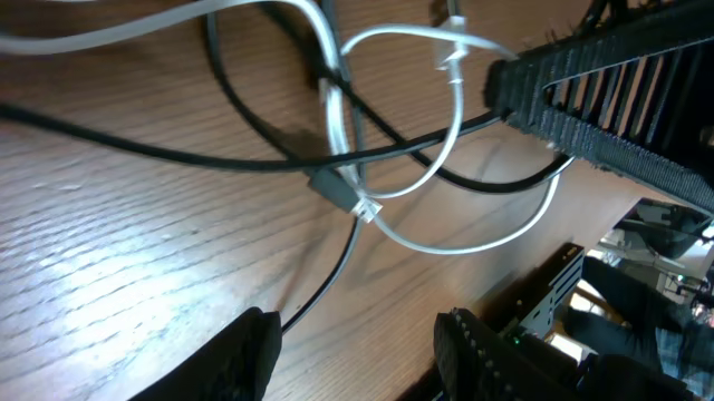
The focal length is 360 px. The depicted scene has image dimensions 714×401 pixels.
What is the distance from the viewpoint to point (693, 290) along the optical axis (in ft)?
6.142

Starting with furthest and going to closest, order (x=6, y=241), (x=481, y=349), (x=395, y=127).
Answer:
(x=395, y=127) > (x=6, y=241) > (x=481, y=349)

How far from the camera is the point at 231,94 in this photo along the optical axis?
17.1 centimetres

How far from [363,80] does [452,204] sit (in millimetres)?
142

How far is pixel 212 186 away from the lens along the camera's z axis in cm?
17.8

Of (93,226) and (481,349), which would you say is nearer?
(481,349)

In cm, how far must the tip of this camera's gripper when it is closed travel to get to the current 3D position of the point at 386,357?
23.6

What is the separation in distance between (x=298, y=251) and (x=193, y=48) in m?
0.122

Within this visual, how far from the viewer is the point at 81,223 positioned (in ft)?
0.485

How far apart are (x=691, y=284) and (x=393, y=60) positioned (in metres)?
2.485

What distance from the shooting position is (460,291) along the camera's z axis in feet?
1.172

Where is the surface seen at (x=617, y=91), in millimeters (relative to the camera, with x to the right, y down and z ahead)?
(76, -32, 106)

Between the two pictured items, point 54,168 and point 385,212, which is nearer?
point 54,168

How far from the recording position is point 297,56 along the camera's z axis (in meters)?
0.187

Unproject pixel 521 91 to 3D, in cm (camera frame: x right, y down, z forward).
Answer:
(5.1, -3.4, 11.3)

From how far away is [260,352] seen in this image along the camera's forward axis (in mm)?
88

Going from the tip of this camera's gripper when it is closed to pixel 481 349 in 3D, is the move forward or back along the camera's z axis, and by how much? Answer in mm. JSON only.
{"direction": "back", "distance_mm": 20}

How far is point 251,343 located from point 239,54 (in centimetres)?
13.6

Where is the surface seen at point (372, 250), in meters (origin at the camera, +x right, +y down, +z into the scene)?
(0.009, 0.035, 0.262)

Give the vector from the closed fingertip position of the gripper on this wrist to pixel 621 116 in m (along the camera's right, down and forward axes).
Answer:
(0.080, -0.059, 0.013)

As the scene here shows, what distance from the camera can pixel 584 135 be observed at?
11.1 cm

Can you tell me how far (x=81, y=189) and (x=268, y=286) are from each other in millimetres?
106

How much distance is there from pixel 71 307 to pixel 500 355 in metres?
0.173

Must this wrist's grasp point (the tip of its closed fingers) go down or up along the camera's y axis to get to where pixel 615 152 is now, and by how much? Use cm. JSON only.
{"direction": "up", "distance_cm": 4.9}

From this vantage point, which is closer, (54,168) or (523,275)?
(54,168)

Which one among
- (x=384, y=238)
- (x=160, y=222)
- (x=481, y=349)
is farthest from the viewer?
(x=384, y=238)

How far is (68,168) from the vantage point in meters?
0.140
